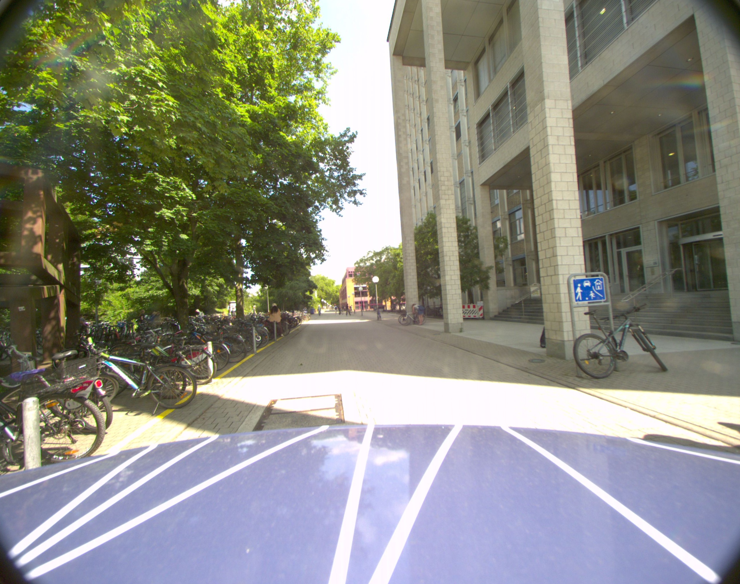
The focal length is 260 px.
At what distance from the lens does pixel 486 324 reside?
14863 millimetres

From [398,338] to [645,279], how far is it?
12.9 m

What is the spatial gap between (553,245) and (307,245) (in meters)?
7.91

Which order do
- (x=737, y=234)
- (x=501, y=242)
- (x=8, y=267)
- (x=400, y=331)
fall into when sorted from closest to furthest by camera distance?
1. (x=8, y=267)
2. (x=737, y=234)
3. (x=400, y=331)
4. (x=501, y=242)

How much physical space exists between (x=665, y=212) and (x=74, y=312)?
24.0 m

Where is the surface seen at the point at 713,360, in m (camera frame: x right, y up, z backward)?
(7.22, -1.38, -5.48)

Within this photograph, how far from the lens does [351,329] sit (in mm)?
16612

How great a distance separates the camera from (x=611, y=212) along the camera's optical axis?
14.3 metres

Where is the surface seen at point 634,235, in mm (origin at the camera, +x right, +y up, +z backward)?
(16665, 3728, -16470)

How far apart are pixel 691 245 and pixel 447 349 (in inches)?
507

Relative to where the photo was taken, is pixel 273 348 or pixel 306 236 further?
pixel 306 236

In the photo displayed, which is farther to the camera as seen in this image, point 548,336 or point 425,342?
point 425,342

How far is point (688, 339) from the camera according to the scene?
7495 millimetres

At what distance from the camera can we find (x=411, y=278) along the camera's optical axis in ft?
52.9

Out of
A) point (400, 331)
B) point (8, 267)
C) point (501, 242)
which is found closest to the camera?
point (8, 267)

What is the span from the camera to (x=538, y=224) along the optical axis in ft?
19.3

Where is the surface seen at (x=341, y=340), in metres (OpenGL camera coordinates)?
(-1.33, -2.02, -11.65)

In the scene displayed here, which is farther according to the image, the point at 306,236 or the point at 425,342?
the point at 306,236

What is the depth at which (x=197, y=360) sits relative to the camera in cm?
473

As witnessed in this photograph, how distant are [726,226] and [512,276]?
56.4ft

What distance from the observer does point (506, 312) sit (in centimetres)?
1680

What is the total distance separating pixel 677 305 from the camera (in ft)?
30.1

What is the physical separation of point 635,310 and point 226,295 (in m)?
42.1
